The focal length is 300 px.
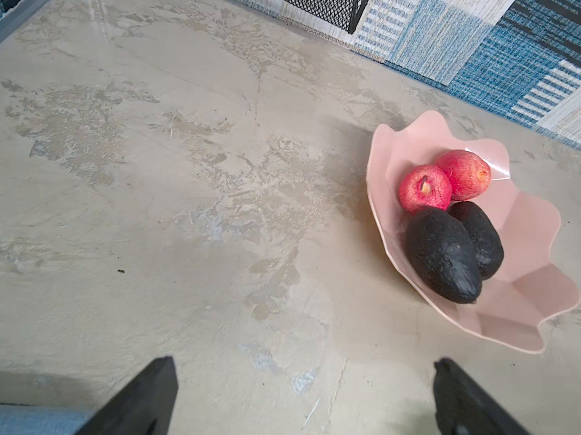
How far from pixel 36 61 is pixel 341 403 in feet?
1.40

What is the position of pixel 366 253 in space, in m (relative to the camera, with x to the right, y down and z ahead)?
(0.082, 0.036, 0.324)

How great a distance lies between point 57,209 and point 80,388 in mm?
133

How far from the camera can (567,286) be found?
0.30 metres

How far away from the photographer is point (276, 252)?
29.5cm

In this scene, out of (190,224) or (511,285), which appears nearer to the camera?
(190,224)

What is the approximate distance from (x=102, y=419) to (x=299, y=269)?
22.8 cm

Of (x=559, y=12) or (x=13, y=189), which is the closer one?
(x=13, y=189)

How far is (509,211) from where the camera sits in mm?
364

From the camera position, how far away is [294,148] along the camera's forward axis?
0.36 meters

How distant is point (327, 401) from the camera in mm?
252

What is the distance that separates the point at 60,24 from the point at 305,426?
46.0cm

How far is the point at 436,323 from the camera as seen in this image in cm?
31.1

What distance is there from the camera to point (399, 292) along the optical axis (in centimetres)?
31.5

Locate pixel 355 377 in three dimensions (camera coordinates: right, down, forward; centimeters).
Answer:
(5.7, 13.0, 26.6)

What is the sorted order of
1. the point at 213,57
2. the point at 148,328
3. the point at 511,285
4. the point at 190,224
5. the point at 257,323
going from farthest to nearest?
the point at 213,57, the point at 511,285, the point at 190,224, the point at 257,323, the point at 148,328

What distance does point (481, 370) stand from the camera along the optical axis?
11.90 inches

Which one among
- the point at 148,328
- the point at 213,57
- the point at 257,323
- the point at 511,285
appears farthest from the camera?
the point at 213,57

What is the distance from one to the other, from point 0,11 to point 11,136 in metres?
0.23

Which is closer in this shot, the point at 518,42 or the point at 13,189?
the point at 13,189

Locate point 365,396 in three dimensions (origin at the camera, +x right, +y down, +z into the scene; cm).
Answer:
(6.5, 14.3, 26.1)

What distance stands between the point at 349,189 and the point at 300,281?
127 millimetres

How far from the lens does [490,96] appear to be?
55.3 cm
